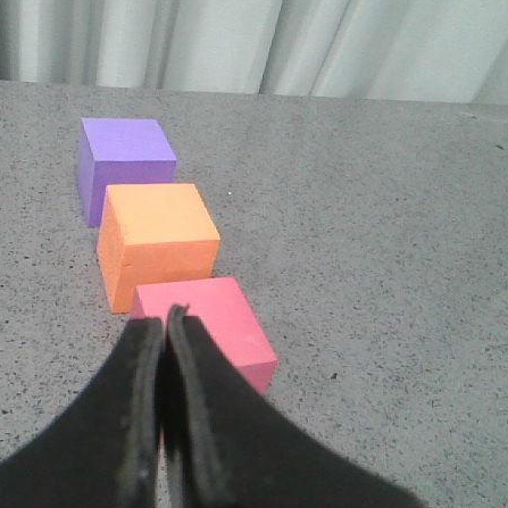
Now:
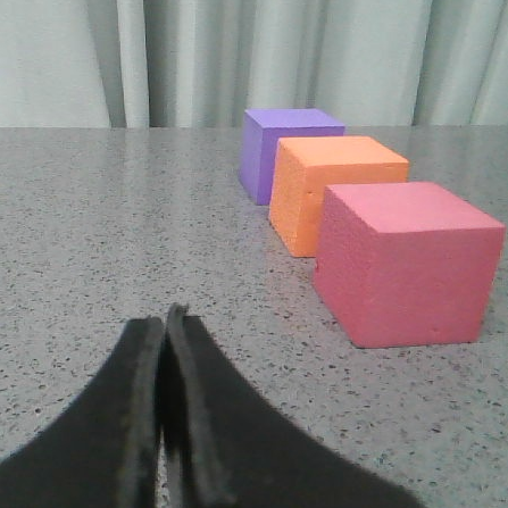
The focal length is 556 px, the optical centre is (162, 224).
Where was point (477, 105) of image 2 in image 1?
[319, 77]
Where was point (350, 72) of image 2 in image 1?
[205, 34]
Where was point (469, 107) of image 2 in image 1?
[312, 79]
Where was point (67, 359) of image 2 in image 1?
out of view
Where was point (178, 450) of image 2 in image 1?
on the gripper
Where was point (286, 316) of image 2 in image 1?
hidden
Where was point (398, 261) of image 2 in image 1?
hidden
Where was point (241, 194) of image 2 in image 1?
[75, 209]
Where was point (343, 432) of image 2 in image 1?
out of view
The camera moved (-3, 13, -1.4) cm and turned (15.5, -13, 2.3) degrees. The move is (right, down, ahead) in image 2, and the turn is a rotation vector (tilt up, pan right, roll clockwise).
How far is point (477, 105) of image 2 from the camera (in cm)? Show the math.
In image 1: (319, 77)
Lens distortion: small
Without the rotation = (319, 77) rotated by (-15.5, 13, -2.3) degrees = (455, 216)
Shift in y = 216 − 105 = 111 px
Pixels from centre = 216 − 224 = -8 px
Depth = (focal length × move down − pixels from centre × move ahead) / shift = (556 × 13 − (-8) × (-1.4)) / 111 = (7228 − 11.2) / 111 = 7216.8 / 111 = 65.0 cm
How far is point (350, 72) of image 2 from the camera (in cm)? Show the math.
In image 1: (205, 34)
Lens distortion: small
Without the rotation = (205, 34) rotated by (-15.5, 13, -2.3) degrees = (326, 183)
Shift in y = 183 − 72 = 111 px
Pixels from centre = 183 − 224 = -41 px
Depth = (focal length × move down − pixels from centre × move ahead) / shift = (556 × 13 − (-41) × (-1.4)) / 111 = (7228 − 57.4) / 111 = 7170.6 / 111 = 64.6 cm
